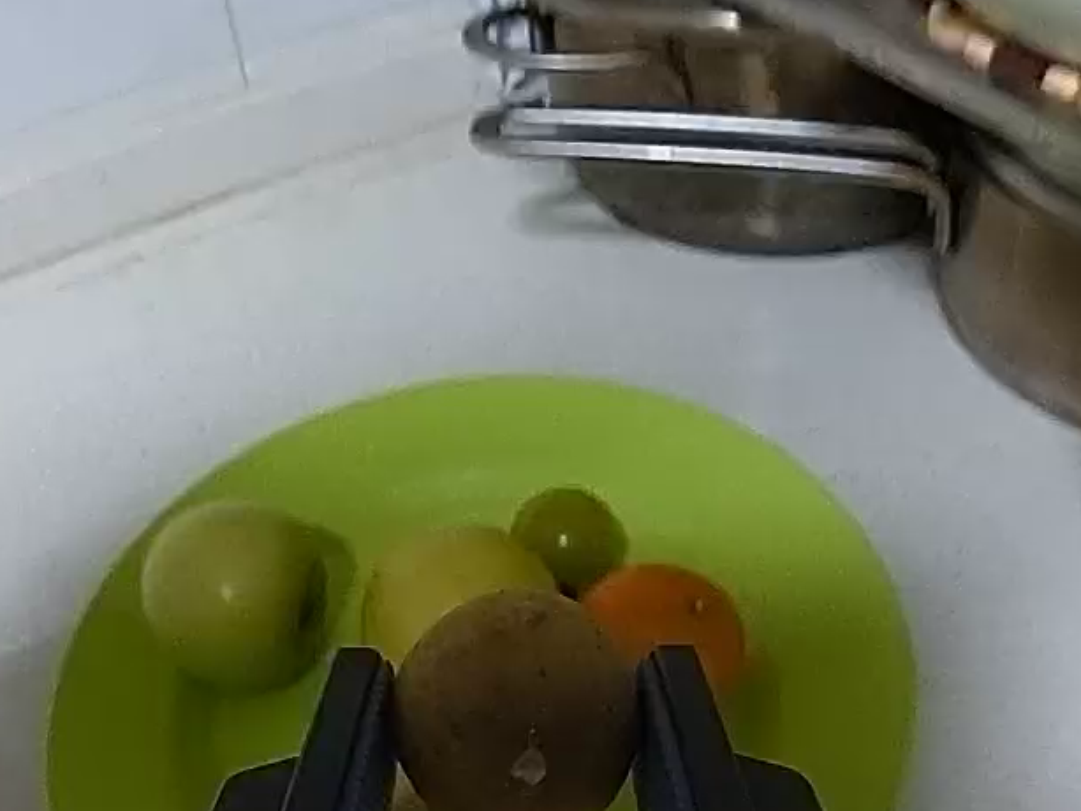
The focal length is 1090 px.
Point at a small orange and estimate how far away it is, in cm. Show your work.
Location: (683, 611)
Opposite edges: (592, 584), (746, 649)
Size in the image = sqrt((746 - 592)**2 + (649 - 584)**2) = 167 px
True size ~ 3.9 cm
Depth = focal length * true size / size in the image = 1090 * 3.9 / 167 = 25.5 cm
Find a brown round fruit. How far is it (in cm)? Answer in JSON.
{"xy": [516, 716], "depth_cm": 10.6}
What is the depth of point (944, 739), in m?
0.247
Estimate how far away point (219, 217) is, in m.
0.499
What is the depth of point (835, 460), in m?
0.330
